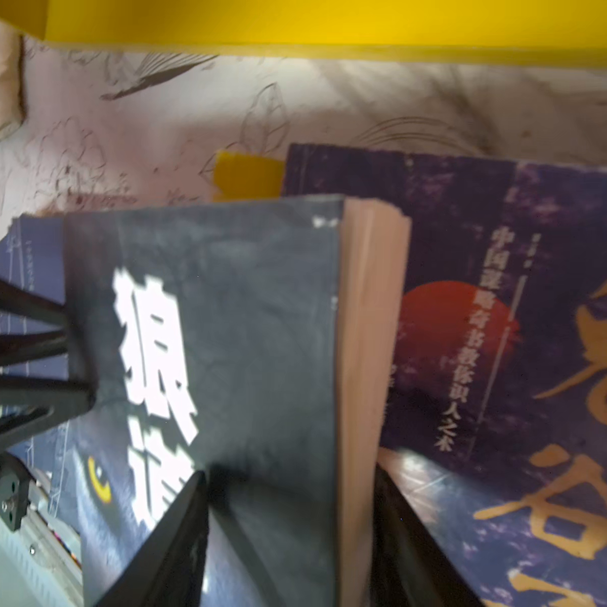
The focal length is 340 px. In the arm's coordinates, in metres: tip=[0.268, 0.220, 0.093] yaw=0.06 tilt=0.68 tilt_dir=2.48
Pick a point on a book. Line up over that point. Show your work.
Book: pixel (582, 412)
Going straight down, the gripper lands at: (281, 491)
Error right in the image: about 0.070 m
Error up in the image: about 0.021 m
Image right, in the arm's axes = (cos(yaw), sin(yaw)) = (cos(0.06), sin(0.06)) = (0.998, 0.060)
Image up, in the arm's axes = (-sin(yaw), cos(yaw)) = (-0.060, 0.998)
Move = error right * image right + error up * image up = 0.070 * (0.998, 0.060) + 0.021 * (-0.060, 0.998) = (0.069, 0.025) m
Target = tip + move = (0.268, 0.220) + (0.069, 0.025) = (0.337, 0.245) m
Distance to move = sqrt(0.069^2 + 0.025^2) = 0.073 m
Already lined up (within 0.02 m)? 0.073 >= 0.02, so no
